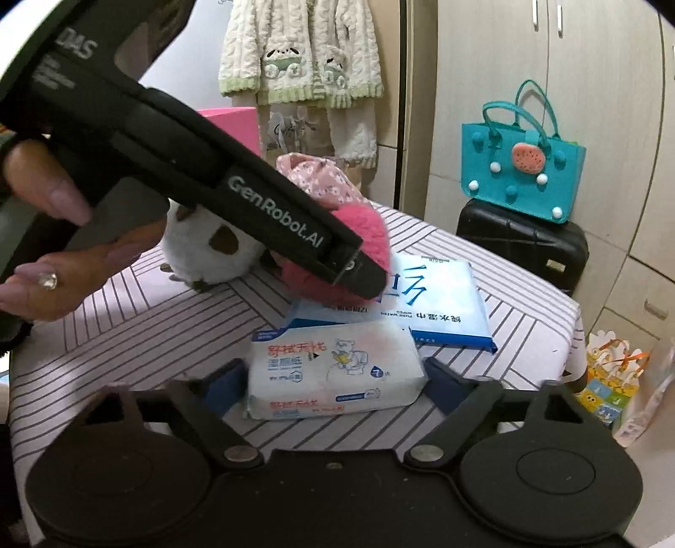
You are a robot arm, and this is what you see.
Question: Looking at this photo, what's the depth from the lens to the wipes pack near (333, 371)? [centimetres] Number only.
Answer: 13.5

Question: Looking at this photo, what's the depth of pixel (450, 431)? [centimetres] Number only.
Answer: 6.8

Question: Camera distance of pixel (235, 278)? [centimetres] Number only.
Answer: 22.3

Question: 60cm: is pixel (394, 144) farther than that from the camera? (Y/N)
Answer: Y

